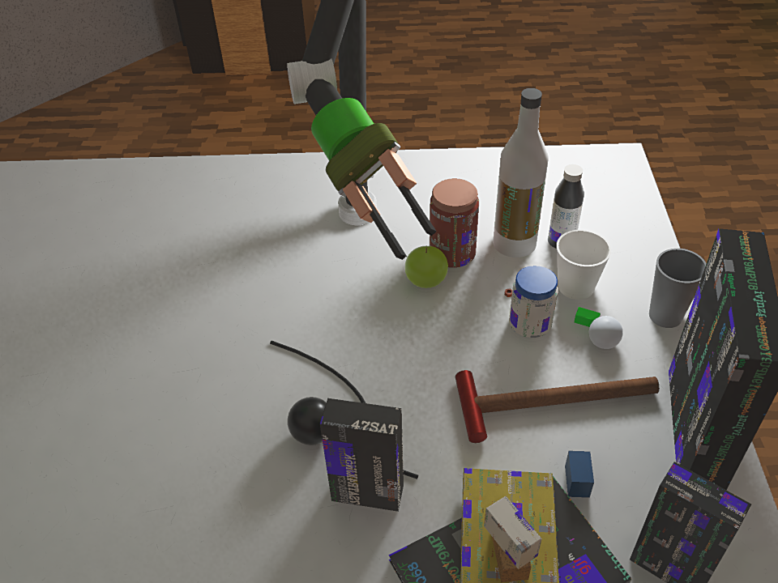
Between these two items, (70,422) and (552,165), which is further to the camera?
(552,165)

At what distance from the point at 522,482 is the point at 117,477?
55.1cm

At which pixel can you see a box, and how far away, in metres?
(726, 358), 0.935 metres

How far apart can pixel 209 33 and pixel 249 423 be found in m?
2.248

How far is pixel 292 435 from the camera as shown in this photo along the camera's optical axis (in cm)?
113.6

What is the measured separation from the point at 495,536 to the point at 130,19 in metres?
2.793

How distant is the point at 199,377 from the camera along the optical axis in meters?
1.252

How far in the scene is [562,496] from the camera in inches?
42.58

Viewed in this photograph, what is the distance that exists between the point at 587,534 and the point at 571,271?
16.55 inches

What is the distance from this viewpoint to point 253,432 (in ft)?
3.871

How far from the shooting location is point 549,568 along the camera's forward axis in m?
0.981

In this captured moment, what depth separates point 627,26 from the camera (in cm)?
335.4

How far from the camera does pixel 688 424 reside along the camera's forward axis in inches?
42.49

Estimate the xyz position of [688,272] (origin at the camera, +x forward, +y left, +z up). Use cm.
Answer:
(127.1, -46.1, 2.9)

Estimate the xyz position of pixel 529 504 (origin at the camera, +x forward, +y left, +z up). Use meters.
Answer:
(1.039, -0.177, -0.269)

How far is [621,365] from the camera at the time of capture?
1246 millimetres

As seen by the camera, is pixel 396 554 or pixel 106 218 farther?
pixel 106 218

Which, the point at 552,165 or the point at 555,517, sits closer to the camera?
the point at 555,517
